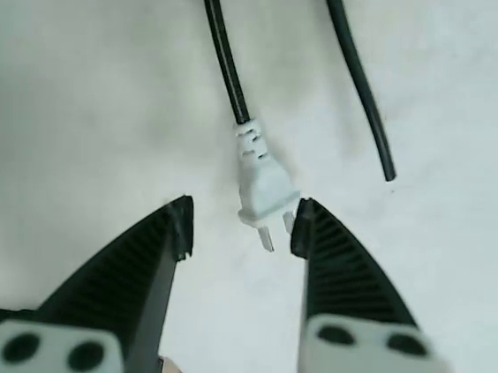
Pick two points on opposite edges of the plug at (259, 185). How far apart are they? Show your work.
Real size: about 1.9 cm
Edge pixels: (239, 186), (291, 184)
Size in pixels = sqrt((291 - 239)^2 + (186 - 184)^2) = 52 px
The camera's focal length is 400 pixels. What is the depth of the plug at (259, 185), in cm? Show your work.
Depth = focal length * real size / size in pixels = 400 * 1.9 / 52 = 14.6 cm
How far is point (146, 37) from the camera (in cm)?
13.0
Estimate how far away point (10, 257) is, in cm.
18.4
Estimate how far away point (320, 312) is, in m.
0.083
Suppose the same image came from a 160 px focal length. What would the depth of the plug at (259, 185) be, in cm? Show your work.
Depth = focal length * real size / size in pixels = 160 * 1.9 / 52 = 5.8 cm
